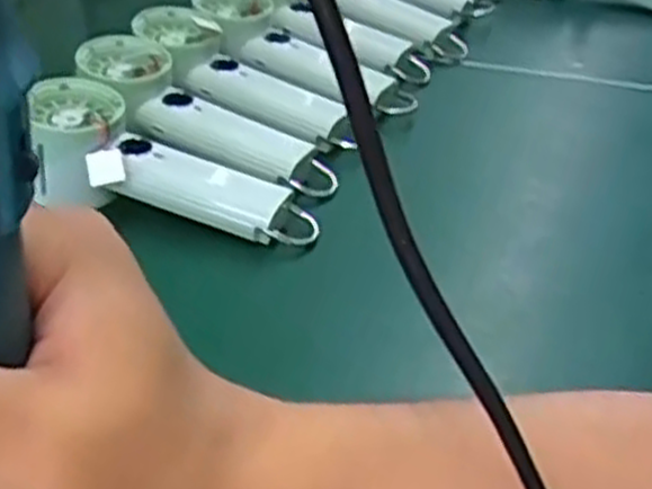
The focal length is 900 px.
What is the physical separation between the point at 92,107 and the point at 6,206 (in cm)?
41.2

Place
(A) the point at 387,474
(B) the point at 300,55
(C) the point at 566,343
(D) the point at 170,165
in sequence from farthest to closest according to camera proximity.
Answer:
(B) the point at 300,55 > (D) the point at 170,165 > (C) the point at 566,343 > (A) the point at 387,474

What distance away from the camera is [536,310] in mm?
499

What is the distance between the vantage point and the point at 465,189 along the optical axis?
59.3cm

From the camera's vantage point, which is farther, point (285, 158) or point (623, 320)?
point (285, 158)

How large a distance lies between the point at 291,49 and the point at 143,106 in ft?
0.475

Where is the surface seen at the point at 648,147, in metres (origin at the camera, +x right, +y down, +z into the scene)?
(0.225, -0.068, 0.627)

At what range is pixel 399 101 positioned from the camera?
0.668 metres

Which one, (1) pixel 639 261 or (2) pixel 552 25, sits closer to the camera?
(1) pixel 639 261

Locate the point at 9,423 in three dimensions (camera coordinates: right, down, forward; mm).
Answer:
(-62, 35, 176)

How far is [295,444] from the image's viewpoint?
0.236 metres

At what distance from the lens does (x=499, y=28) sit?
82.6cm

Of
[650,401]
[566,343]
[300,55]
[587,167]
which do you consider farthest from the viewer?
[300,55]

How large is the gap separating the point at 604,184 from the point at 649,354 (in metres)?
0.146

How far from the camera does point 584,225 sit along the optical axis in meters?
0.549

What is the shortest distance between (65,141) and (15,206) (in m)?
0.369

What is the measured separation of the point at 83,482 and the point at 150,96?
1.468 ft

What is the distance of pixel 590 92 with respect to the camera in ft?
2.317

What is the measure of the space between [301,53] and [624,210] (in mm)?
278

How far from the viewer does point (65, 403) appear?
0.185 metres

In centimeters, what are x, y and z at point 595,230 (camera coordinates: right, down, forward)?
(16.4, -0.9, 54.5)

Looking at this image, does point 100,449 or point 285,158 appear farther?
point 285,158

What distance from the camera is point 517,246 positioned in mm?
535
